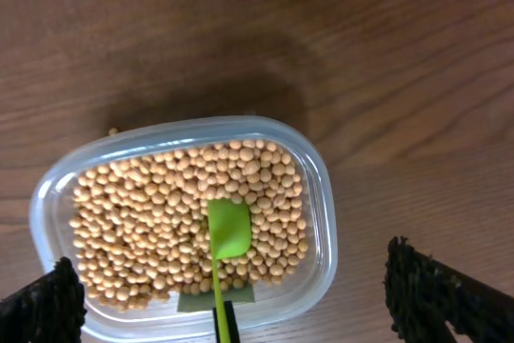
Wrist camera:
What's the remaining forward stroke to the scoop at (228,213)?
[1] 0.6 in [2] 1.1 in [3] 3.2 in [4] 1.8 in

[3] 3.2 in

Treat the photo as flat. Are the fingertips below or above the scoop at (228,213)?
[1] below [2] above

[1] below

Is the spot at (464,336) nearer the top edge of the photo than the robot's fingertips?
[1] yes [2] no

[2] no

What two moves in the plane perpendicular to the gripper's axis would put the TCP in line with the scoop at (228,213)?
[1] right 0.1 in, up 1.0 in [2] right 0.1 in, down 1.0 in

[2] right 0.1 in, down 1.0 in

